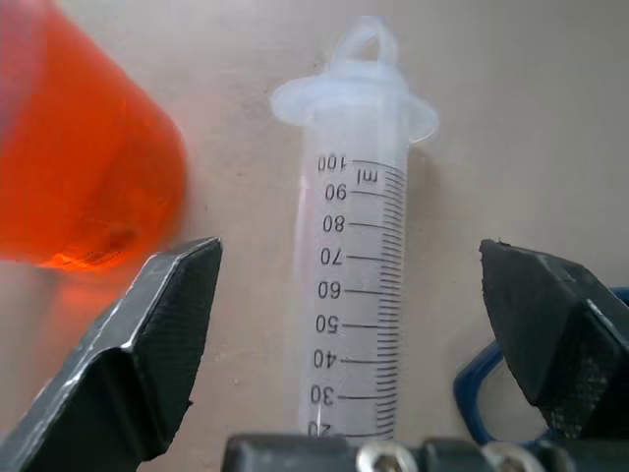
The spot at pixel [330, 193] nearer to the lens than the spot at pixel [617, 307]? Write 1 for yes and 0 for no. Answer: 0
What depth does the camera see the spot at pixel [563, 432] at? [centimeters] Answer: 6.7cm
Please identify which of the spot at pixel [214, 54] and the spot at pixel [326, 263] is nearest the camera. Answer: the spot at pixel [326, 263]
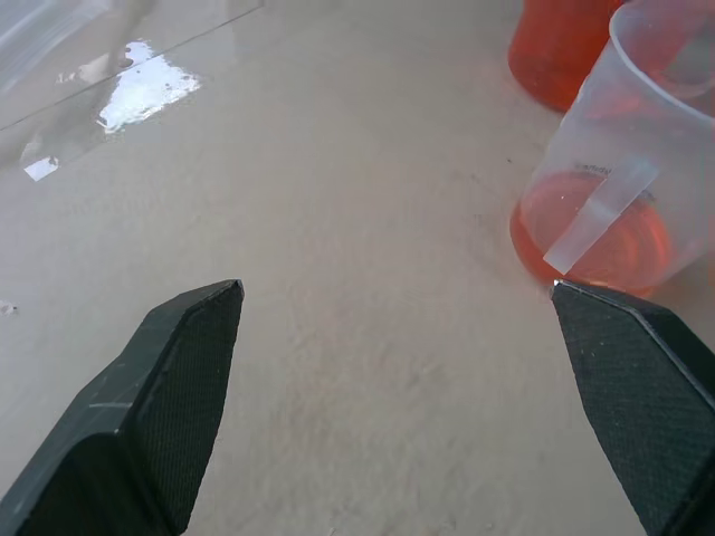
The spot at pixel [221, 347] nearer to the lens than the spot at pixel [12, 384]? Write 1 for yes and 0 for no. Answer: 1
What depth does the camera see the spot at pixel [149, 213] at? [centimeters] Answer: 17.4cm
Please identify which of the spot at pixel [449, 422] and the spot at pixel [509, 57] is nearest the camera. Answer: the spot at pixel [449, 422]
